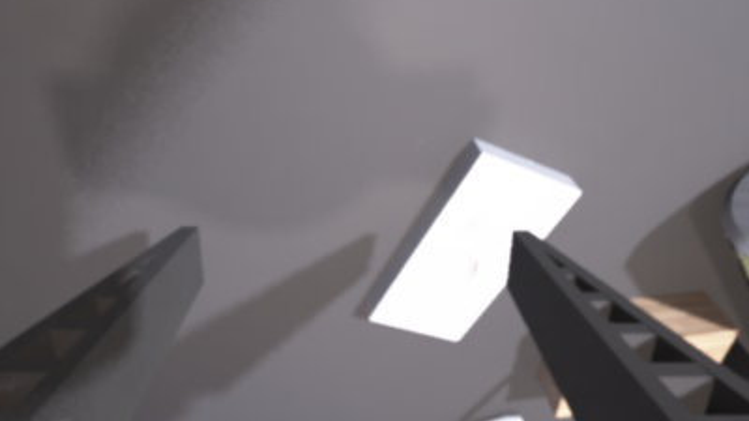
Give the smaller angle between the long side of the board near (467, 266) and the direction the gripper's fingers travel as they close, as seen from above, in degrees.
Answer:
65
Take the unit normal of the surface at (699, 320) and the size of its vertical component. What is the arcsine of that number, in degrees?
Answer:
0
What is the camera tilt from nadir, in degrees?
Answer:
38
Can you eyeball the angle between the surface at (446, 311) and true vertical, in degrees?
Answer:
90
